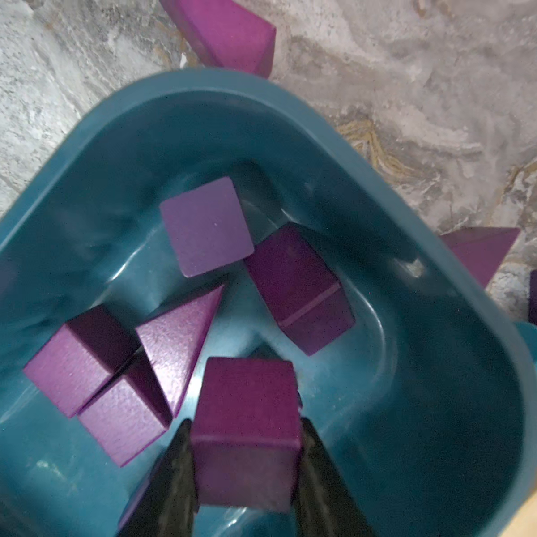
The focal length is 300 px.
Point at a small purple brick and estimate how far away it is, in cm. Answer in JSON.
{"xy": [174, 332], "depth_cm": 12.2}
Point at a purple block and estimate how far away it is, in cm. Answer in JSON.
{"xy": [245, 431], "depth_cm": 7.9}
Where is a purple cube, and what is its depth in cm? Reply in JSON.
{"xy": [91, 347], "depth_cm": 12.6}
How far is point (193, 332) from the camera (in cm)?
12.2
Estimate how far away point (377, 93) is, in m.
0.14
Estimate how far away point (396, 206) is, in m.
0.08
